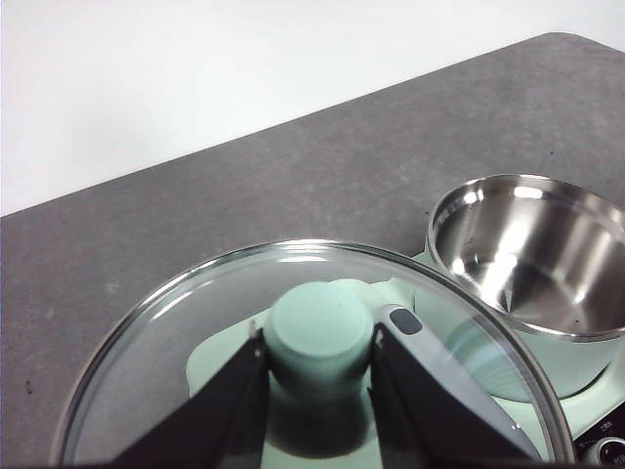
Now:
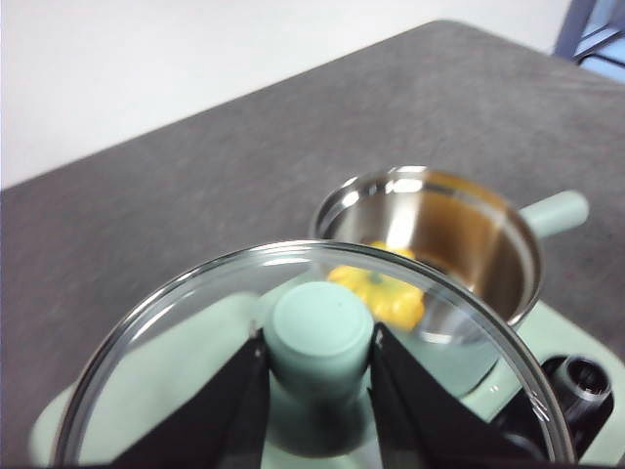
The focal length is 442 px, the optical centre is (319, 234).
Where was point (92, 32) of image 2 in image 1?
[232, 36]
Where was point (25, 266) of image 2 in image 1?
[161, 236]
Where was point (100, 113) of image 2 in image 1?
[228, 109]
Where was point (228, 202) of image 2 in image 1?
[335, 196]
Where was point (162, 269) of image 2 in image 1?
hidden
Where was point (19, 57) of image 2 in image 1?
[171, 54]
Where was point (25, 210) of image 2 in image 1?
[161, 189]
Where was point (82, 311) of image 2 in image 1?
hidden
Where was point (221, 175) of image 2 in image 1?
[330, 171]
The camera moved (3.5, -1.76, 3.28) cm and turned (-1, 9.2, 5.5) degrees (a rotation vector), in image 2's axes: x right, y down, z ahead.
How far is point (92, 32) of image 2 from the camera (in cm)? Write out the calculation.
Match in image 1: (232, 36)
Lens distortion: small
Corrected for the turn = (232, 36) rotated by (1, -9.2, -5.5) degrees = (134, 30)
Parallax in x = 134 - 92 = 42 px
Pixels from centre = 134 - 319 = -185 px
Depth = (focal length * move right - pixels from centre * move ahead) / parallax = (442 * 3.5 - (-185) * 3.28) / 42 = (1547 - (-606.8)) / 42 = 2153.8 / 42 = 51.3 cm
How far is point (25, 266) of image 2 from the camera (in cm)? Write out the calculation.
Match in image 1: (161, 236)
Lens distortion: small
Corrected for the turn = (161, 236) rotated by (1, -9.2, -5.5) degrees = (76, 248)
Parallax in x = 76 - 25 = 51 px
Pixels from centre = 76 - 319 = -243 px
Depth = (focal length * move right - pixels from centre * move ahead) / parallax = (442 * 3.5 - (-243) * 3.28) / 51 = (1547 - (-797.04)) / 51 = 2344.04 / 51 = 46.0 cm
